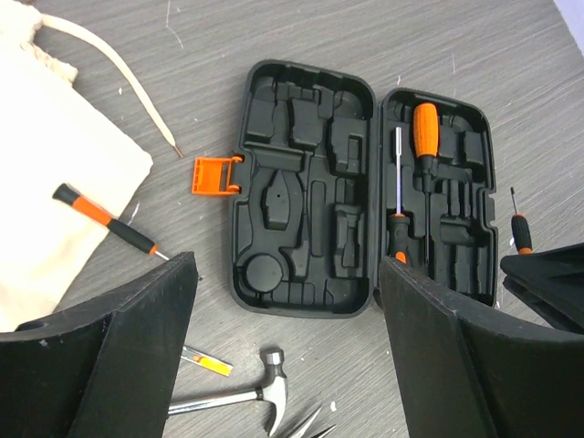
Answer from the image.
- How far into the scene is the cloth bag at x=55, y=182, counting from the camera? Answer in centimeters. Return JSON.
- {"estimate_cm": 29.8}
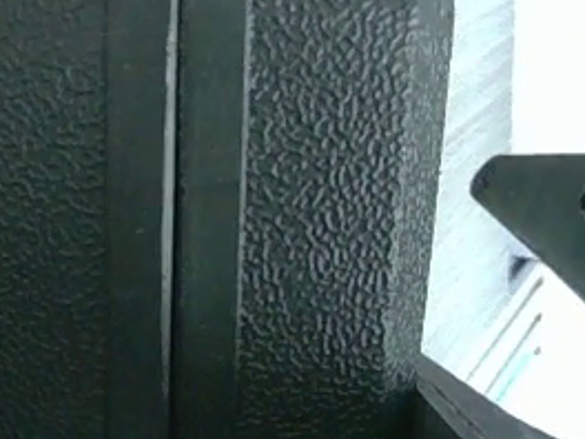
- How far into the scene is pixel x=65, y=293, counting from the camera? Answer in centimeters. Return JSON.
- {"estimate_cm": 10.7}
